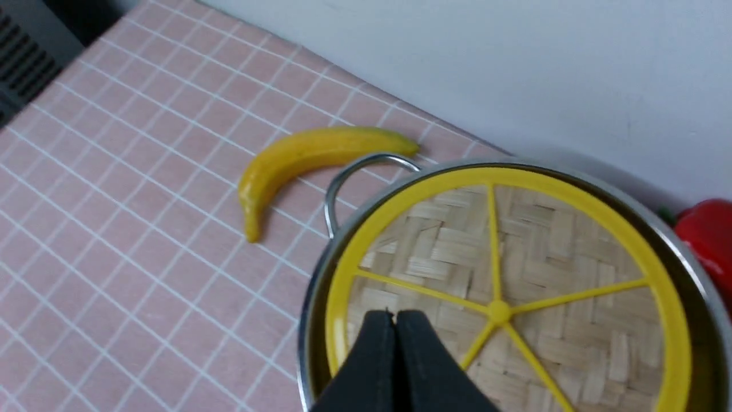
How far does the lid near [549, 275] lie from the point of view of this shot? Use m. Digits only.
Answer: 0.310
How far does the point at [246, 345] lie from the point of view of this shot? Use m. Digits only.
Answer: 0.464
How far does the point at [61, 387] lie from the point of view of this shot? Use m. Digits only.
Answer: 0.495
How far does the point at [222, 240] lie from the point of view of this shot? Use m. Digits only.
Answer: 0.515
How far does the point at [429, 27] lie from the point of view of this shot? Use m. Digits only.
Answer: 0.423
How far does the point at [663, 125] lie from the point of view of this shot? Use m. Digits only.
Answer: 0.349
